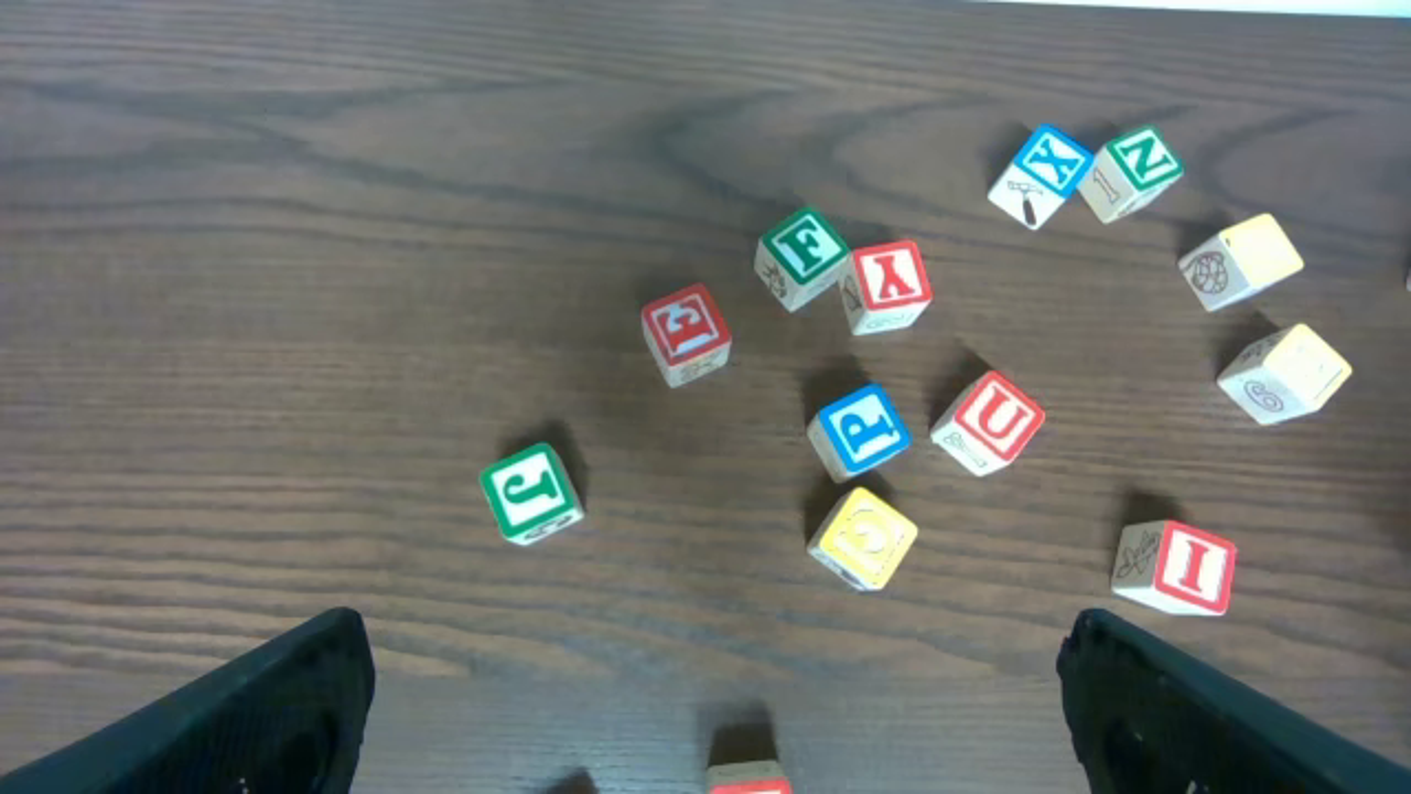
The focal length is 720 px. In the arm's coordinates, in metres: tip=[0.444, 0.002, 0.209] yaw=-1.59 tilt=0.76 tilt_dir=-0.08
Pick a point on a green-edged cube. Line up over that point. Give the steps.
Green-edged cube: at (536, 506)
Going straight down, the gripper lands at: (678, 631)
Error right in the image ≈ -0.057 m
Error up in the image ≈ 0.047 m
Image right, in the arm's axes = (cos(yaw), sin(yaw)) = (cos(-1.59), sin(-1.59)) = (-0.019, -1.000)
Image up, in the arm's axes = (-sin(yaw), cos(yaw)) = (1.000, -0.019)
Move = error right × image right + error up × image up = -0.057 × (-0.019, -1.000) + 0.047 × (1.000, -0.019) = (0.048, 0.056) m
New position = tip + move = (0.444, 0.002) + (0.048, 0.056) = (0.492, 0.058) m
Distance to move = √(0.048² + 0.056²) = 0.074 m
Lined up already (within 0.02 m)? 0.074 ≥ 0.02, so no
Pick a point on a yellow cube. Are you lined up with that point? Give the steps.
Yellow cube: at (860, 543)
Going straight down, the gripper lands at: (678, 631)
Error right in the image ≈ 0.070 m
Error up in the image ≈ 0.033 m
Image right, in the arm's axes = (cos(yaw), sin(yaw)) = (cos(-1.59), sin(-1.59)) = (-0.019, -1.000)
Image up, in the arm's axes = (-sin(yaw), cos(yaw)) = (1.000, -0.019)
Move = error right × image right + error up × image up = 0.070 × (-0.019, -1.000) + 0.033 × (1.000, -0.019) = (0.032, -0.071) m
New position = tip + move = (0.444, 0.002) + (0.032, -0.071) = (0.476, -0.069) m
Distance to move = √(0.032² + (-0.071)²) = 0.078 m
Lined up (within 0.02 m)? 0.078 ≥ 0.02, so no
